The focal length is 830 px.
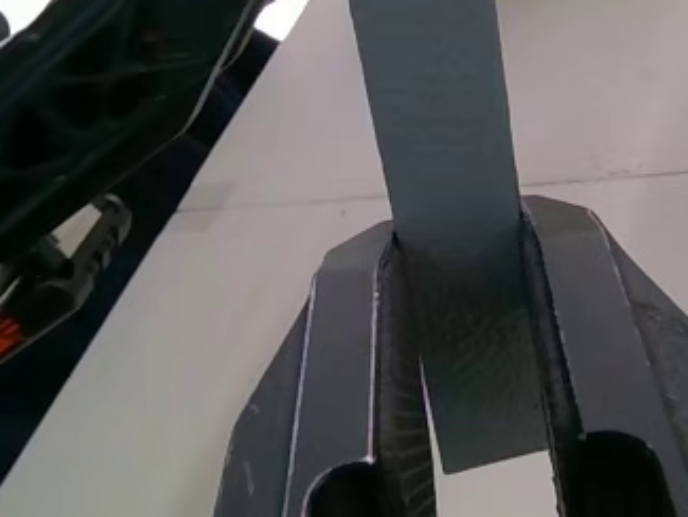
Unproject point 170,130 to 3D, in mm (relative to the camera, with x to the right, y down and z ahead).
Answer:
(-31, -23, 148)

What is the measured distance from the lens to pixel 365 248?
93mm

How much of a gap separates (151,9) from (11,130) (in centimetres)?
3.3

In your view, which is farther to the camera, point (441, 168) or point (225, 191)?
point (225, 191)

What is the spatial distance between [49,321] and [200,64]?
0.063 metres

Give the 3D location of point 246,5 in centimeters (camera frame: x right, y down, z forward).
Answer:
(-1.6, -4.2, 13.5)

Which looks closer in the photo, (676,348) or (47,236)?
(676,348)

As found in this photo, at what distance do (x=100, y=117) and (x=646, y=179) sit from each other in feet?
0.735

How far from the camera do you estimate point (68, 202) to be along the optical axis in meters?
0.154

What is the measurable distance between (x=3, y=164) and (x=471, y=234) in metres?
0.094

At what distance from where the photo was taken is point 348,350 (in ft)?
0.246

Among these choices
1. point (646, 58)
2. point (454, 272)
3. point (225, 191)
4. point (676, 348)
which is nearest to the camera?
point (676, 348)

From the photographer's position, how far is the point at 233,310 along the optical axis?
1.576ft

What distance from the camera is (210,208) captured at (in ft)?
1.998

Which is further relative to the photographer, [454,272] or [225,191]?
[225,191]

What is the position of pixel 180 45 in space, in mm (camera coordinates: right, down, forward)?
(-27, -36, 138)

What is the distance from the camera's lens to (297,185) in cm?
53.2

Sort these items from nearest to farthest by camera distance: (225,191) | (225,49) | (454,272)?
(454,272) < (225,49) < (225,191)

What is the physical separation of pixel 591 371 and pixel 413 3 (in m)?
0.043

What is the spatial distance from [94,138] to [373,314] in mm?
86

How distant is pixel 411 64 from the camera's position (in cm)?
8.7

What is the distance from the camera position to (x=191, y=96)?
14.4cm

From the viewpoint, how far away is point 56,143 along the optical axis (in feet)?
0.482
